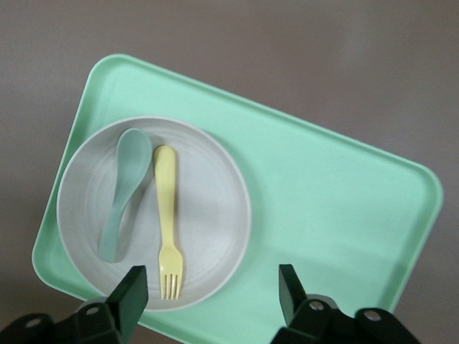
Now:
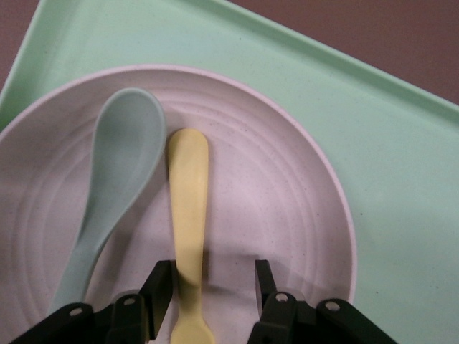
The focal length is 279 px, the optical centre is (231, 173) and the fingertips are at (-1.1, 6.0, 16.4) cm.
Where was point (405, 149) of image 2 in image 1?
[289, 148]
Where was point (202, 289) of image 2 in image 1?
[174, 228]
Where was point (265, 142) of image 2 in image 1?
[206, 151]
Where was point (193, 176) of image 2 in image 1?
[168, 170]
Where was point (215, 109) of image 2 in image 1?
[178, 134]
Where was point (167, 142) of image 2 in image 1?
[153, 153]
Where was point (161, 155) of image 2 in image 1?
[150, 163]
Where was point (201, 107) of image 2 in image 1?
[171, 133]
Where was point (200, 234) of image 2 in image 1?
[173, 200]
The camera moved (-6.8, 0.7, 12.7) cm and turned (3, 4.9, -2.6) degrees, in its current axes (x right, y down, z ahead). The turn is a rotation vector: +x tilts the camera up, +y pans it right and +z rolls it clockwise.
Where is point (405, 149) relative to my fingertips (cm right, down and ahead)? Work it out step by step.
In image 1: (289, 148)
Lens distortion: small
Without the rotation = (289, 148) rotated by (-3, -4.9, 2.6) degrees = (265, 165)
Shift in x = 265 - 405 = -140 px
Pixels from centre = 265 - 231 = 34 px
Depth = (focal length * move right - pixels from centre * move ahead) / shift = (279 * (-6.8) - 34 * 12.7) / (-140) = (-1897.2 - 431.8) / (-140) = -2329 / (-140) = 16.6 cm
Right of the camera = (x - centre x) * depth / focal length = (405 - 231) * 16.6 / 279 = 10.4 cm
Down from the camera = (y - centre y) * depth / focal length = (149 - 173) * 16.6 / 279 = -1.4 cm
From the fingertips = (right, down, depth) - fingertips = (10.4, -1.4, 16.6) - (-1.1, 6.0, 16.4) = (11.5, -7.4, 0.2) cm
Is that point where the fingertips would close? no
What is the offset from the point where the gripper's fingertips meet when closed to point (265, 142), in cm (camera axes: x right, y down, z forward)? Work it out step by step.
In image 1: (206, 151)
Lens distortion: small
Without the rotation = (206, 151) rotated by (-3, -4.9, 2.6) degrees = (183, 164)
Shift in x = 183 - 265 = -82 px
Pixels from centre = 183 - 231 = -48 px
Depth = (focal length * move right - pixels from centre * move ahead) / shift = (279 * (-6.8) - (-48) * 12.7) / (-82) = (-1897.2 - (-609.6)) / (-82) = -1287.6 / (-82) = 15.7 cm
Right of the camera = (x - centre x) * depth / focal length = (265 - 231) * 15.7 / 279 = 1.9 cm
Down from the camera = (y - centre y) * depth / focal length = (142 - 173) * 15.7 / 279 = -1.7 cm
From the fingertips = (right, down, depth) - fingertips = (1.9, -1.7, 15.7) - (-1.1, 6.0, 16.4) = (3.0, -7.7, -0.7) cm
Is that point where the fingertips would close? no
